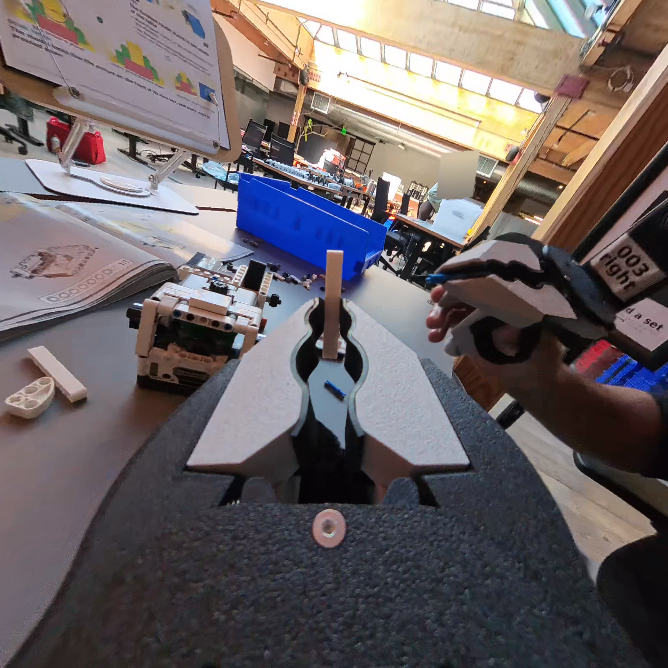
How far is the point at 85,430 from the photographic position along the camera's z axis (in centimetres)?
16.2

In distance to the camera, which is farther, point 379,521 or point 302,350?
point 302,350

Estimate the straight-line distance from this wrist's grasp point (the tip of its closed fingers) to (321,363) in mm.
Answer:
155

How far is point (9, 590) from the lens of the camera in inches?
4.19

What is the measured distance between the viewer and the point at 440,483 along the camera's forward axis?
6.1 cm

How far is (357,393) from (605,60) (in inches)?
239.12

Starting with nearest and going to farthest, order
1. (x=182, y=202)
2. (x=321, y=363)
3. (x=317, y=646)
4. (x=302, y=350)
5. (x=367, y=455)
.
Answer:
(x=317, y=646)
(x=367, y=455)
(x=302, y=350)
(x=321, y=363)
(x=182, y=202)

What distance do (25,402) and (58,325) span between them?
8.5 centimetres

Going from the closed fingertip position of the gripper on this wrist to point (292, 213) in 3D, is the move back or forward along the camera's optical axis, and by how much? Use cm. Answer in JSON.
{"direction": "forward", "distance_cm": 37.4}

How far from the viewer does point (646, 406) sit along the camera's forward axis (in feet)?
0.968

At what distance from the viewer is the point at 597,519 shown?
1.342 meters

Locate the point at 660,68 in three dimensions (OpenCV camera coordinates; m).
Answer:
(0.675, -0.549, 0.579)

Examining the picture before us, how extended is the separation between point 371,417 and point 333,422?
169 mm

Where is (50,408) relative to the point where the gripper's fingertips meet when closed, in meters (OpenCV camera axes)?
(-0.167, 0.058, 0.012)

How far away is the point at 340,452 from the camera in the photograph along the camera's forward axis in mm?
201

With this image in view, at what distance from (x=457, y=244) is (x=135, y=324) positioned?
326.4 cm

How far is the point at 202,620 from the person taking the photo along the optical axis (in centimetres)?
4.0

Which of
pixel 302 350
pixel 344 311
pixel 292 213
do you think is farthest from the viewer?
pixel 292 213

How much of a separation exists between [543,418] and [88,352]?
0.413 metres

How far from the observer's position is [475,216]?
3.662 metres

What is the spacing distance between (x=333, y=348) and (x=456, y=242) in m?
3.255

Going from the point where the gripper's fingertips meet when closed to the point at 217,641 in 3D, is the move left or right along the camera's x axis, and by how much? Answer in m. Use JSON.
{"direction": "left", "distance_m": 0.016}

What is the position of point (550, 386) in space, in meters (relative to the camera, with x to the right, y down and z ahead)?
(0.197, 0.047, 0.254)

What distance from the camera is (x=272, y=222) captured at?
551 mm

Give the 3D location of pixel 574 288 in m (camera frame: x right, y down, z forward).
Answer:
(0.167, -0.031, 0.194)

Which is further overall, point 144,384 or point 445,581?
point 144,384

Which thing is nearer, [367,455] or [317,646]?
[317,646]
